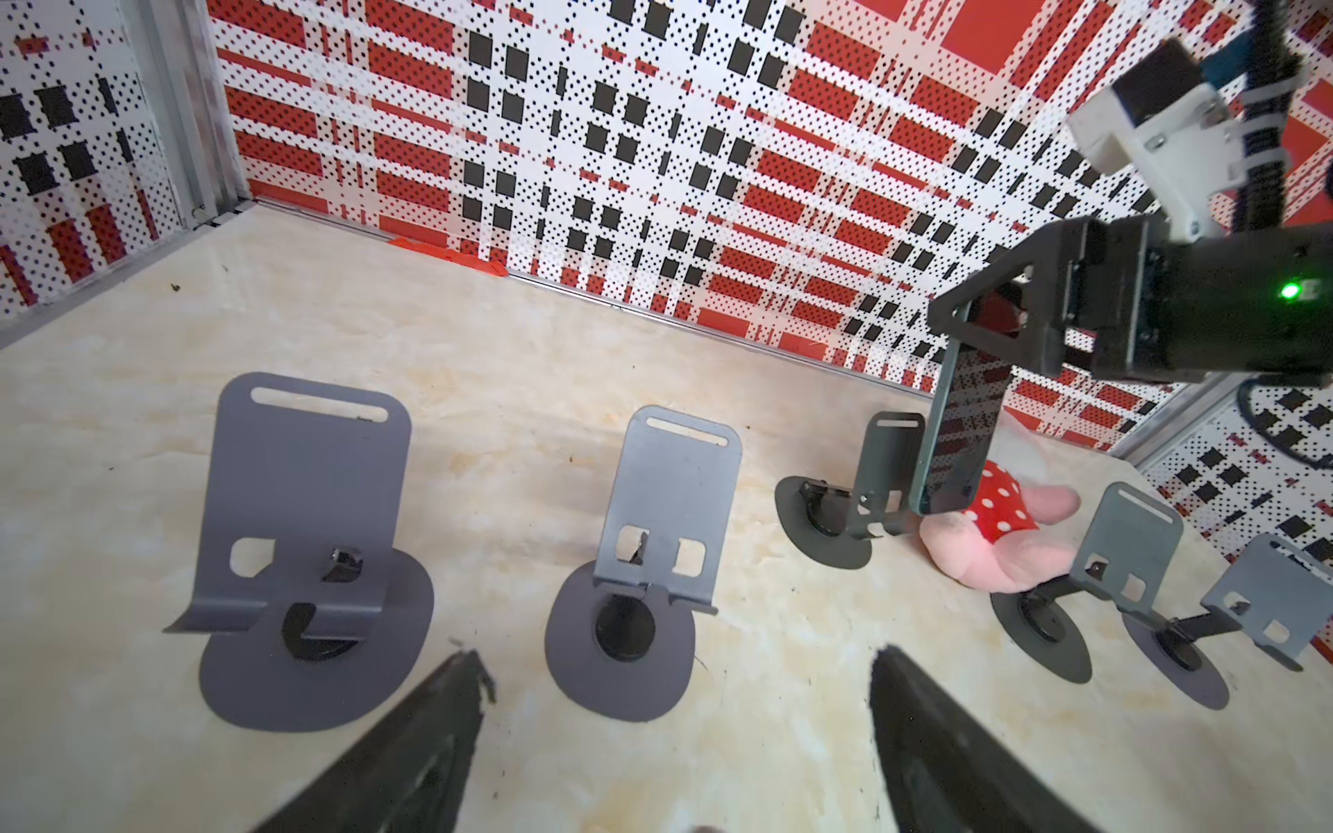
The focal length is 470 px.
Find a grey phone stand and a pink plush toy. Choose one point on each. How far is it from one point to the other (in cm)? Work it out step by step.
Grey phone stand: at (316, 629), depth ≈ 17.2 cm
Pink plush toy: at (988, 545), depth ≈ 35.0 cm
Gap across the image ≈ 36.5 cm
Depth gap = 35.0 − 17.2 = 17.8 cm
Straight-line distance = √(gap across the image² + depth gap²) = √(36.5² + 17.8²) = 40.6 cm
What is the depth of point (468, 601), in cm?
24.7
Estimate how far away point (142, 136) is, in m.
0.386
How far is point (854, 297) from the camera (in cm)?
59.5
